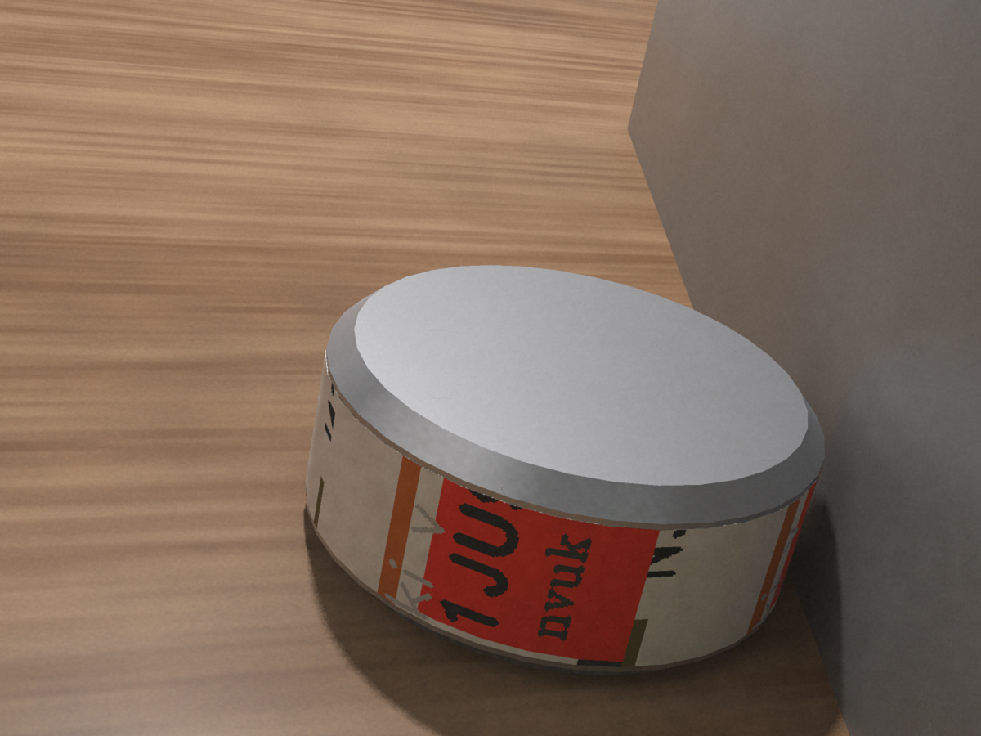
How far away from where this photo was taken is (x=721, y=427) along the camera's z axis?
0.757 feet

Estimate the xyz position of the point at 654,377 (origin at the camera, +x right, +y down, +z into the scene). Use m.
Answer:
(0.027, 0.002, 0.243)

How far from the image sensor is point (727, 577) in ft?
0.721

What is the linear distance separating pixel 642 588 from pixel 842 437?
0.178 ft

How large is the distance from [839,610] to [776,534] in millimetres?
22

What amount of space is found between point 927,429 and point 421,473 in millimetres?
75

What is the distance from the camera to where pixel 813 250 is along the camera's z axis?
0.278 m

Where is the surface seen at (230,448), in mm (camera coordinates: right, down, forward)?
(-48, 15, 265)

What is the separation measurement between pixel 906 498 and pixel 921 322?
2.7cm

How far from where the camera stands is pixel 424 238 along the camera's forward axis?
37.4cm

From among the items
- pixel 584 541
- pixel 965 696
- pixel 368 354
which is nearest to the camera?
pixel 965 696

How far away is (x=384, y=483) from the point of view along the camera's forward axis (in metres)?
0.218

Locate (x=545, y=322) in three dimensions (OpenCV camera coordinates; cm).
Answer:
(1.0, -0.8, 25.4)

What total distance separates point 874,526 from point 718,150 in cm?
15.9

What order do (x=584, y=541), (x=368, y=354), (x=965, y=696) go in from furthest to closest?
(x=368, y=354) > (x=584, y=541) > (x=965, y=696)

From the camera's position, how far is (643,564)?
0.694 feet

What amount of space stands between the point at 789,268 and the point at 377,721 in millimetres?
134

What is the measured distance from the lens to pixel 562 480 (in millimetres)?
208

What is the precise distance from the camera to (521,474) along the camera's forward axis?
20.8 cm

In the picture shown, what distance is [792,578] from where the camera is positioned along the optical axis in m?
0.261

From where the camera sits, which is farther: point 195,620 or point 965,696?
point 195,620

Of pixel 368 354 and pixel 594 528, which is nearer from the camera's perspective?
pixel 594 528

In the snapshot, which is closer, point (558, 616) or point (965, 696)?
point (965, 696)
